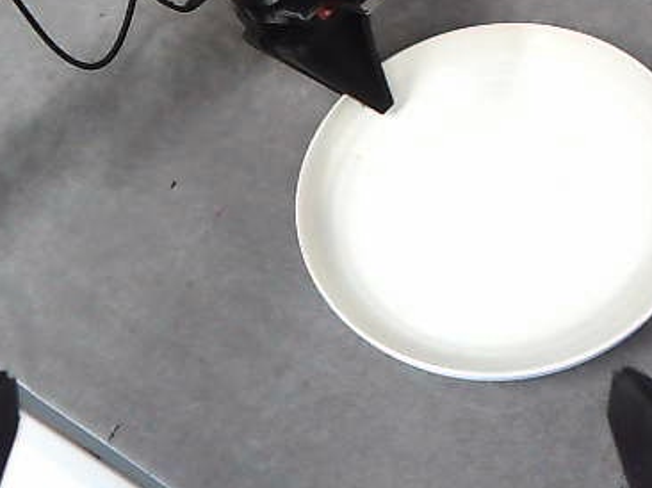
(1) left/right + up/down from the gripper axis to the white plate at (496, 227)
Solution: right by 9.8 centimetres and down by 9.6 centimetres
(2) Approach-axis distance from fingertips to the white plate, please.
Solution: 29.2 centimetres
